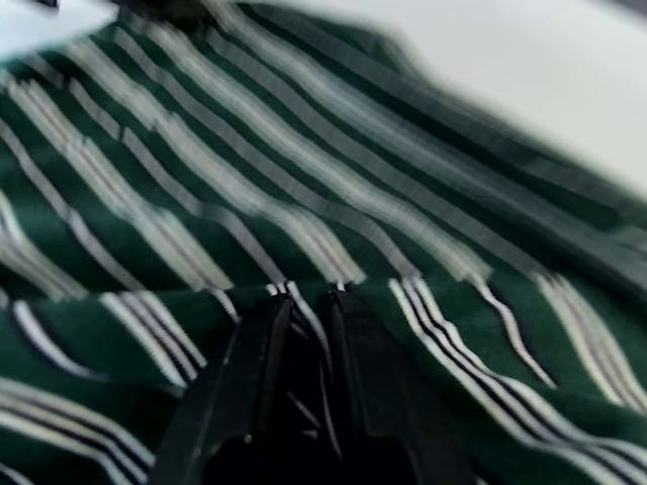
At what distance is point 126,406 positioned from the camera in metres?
0.072

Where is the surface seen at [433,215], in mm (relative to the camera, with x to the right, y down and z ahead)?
(51, -21, 139)

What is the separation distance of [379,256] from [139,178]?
0.101 metres

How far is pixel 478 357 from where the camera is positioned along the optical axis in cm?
9.3

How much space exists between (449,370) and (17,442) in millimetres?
109

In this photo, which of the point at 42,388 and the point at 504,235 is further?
the point at 504,235

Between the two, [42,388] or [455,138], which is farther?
[455,138]

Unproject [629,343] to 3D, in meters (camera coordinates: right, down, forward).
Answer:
(0.114, 0.030, 0.112)

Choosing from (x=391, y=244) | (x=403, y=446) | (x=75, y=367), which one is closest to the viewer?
(x=403, y=446)

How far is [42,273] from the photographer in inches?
3.60

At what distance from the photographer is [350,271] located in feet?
0.338

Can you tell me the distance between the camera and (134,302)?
8.1 cm

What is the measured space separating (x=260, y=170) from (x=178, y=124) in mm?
46

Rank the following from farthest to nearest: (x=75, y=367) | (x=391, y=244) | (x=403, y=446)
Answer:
(x=391, y=244), (x=75, y=367), (x=403, y=446)

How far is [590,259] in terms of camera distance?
13.9 cm

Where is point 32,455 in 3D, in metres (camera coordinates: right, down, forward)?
(-0.068, 0.045, 0.070)

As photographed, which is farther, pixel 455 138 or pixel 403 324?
pixel 455 138

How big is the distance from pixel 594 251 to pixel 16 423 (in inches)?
8.53

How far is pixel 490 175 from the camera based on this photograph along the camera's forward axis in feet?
0.500

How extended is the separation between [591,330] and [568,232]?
0.048 meters

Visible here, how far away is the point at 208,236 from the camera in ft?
0.338

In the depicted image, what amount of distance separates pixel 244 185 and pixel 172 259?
48 millimetres

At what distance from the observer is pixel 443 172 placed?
0.153m
